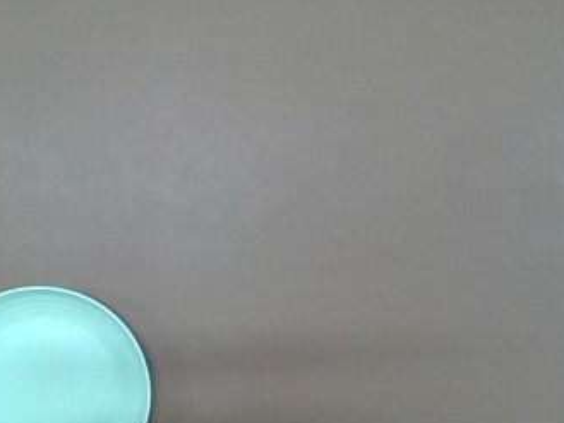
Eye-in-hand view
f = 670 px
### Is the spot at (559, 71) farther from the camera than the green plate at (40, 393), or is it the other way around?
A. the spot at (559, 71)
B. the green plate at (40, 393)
A

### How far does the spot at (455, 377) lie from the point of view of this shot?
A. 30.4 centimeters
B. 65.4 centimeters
B

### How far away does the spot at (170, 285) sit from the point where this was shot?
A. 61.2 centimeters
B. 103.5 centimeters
A

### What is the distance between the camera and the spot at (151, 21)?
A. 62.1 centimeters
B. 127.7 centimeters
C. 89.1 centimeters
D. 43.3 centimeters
A

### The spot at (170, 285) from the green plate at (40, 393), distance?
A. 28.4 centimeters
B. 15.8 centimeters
B

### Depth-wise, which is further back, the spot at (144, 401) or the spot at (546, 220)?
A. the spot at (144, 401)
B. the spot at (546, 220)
B

